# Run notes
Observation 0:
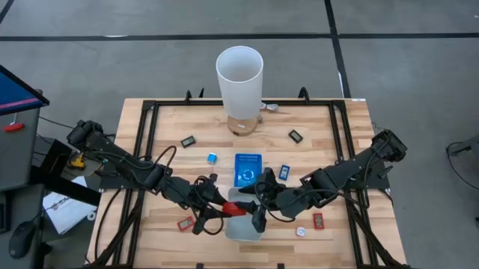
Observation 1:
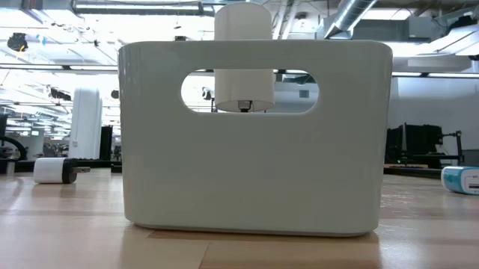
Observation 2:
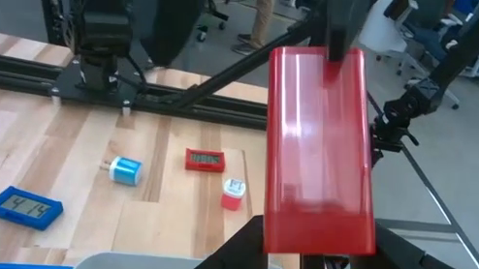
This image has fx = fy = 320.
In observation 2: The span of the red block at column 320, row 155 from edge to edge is 2.5 cm.
